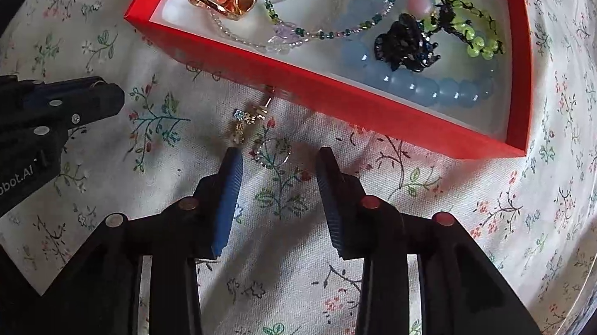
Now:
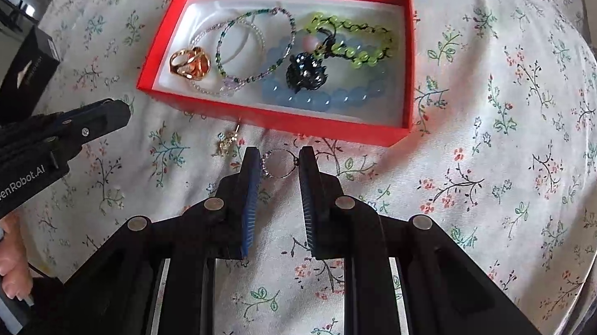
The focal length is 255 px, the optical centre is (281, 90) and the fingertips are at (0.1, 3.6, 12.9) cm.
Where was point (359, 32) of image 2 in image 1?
[464, 10]
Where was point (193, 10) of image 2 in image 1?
out of view
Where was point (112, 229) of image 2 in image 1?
[71, 217]
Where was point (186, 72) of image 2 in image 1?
[216, 2]
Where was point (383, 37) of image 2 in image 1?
[487, 27]
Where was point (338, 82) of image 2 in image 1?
[442, 68]
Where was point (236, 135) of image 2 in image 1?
[265, 113]
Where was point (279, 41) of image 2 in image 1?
out of view
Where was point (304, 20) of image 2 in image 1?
out of view
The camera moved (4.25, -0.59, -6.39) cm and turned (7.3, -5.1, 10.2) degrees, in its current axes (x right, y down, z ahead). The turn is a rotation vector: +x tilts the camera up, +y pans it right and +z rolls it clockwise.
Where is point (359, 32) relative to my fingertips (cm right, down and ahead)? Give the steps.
Match in image 1: (464, 10)
Lens distortion: too large to triangulate
Depth by eye ≈ 16.1 cm
Right of the camera ≈ 5.2 cm
Down from the camera ≈ -3.9 cm
Offset = (right, down, depth) - fingertips = (5.2, -3.9, 16.1) - (0.1, 3.6, 12.9) = (5.1, -7.5, 3.2) cm
Between the fingers? no
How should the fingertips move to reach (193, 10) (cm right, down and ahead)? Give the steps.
Match in image 1: out of view, so can't triangulate
Depth by eye ≈ 19.8 cm
Right of the camera ≈ -7.4 cm
Down from the camera ≈ -6.7 cm
Offset = (right, down, depth) - fingertips = (-7.4, -6.7, 19.8) - (0.1, 3.6, 12.9) = (-7.5, -10.3, 6.9) cm
Between the fingers? no
